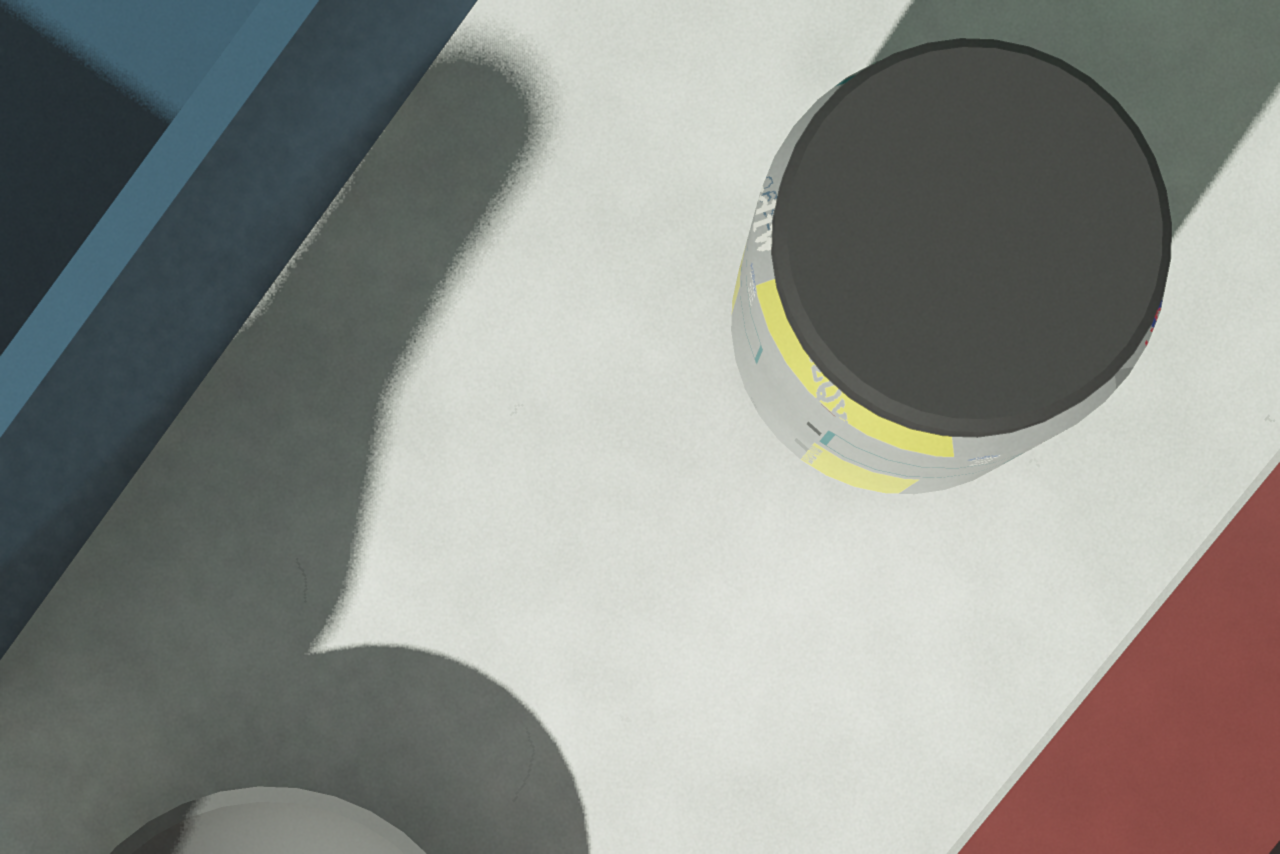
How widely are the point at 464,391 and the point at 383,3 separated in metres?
0.101

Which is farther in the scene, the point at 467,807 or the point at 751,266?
the point at 467,807

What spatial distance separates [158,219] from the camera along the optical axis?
1.553 ft

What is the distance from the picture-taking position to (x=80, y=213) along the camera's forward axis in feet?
1.941

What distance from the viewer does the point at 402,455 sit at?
59.0 centimetres

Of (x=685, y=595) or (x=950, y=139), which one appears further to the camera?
(x=685, y=595)

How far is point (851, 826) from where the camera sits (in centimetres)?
58.4

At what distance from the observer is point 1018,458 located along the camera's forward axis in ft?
1.939

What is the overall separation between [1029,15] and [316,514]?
7.35 inches

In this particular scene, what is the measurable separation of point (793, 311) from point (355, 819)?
0.496 feet

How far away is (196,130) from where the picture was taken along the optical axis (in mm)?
475

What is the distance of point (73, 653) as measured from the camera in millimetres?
586

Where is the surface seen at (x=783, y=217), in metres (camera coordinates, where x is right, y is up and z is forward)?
(0.024, 0.035, 0.468)

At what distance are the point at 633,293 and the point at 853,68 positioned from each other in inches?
2.68

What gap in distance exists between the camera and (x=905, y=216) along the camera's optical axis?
467 mm

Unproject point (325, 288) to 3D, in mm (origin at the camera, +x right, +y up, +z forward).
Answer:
(-67, 30, 593)
